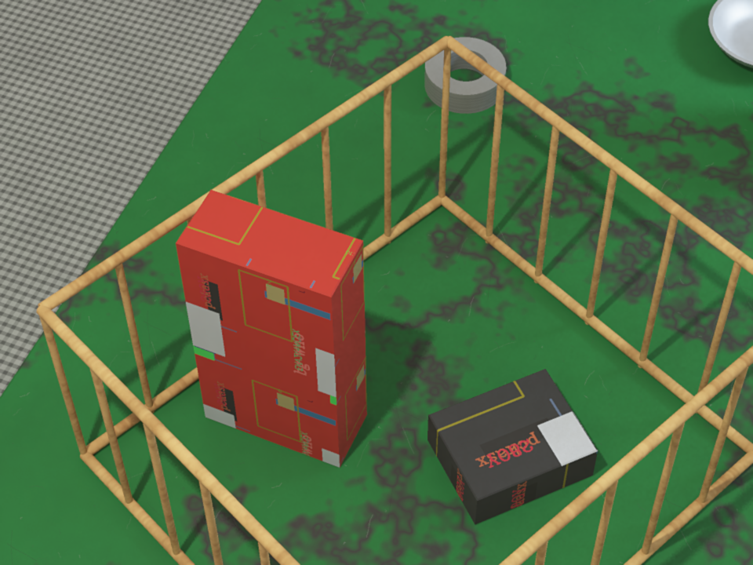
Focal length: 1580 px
Now find how far pixel <161, 552> is from the box at <511, 446>. Measure in cm. Return JSON.

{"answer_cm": 21.2}

How far away does pixel <126, 117> sit from the point where this was shot? Measure in cm. Return JSON.

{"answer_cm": 195.8}

What is the depth value of the box at <511, 446>? Measure in cm. Return JSON.

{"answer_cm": 92.4}

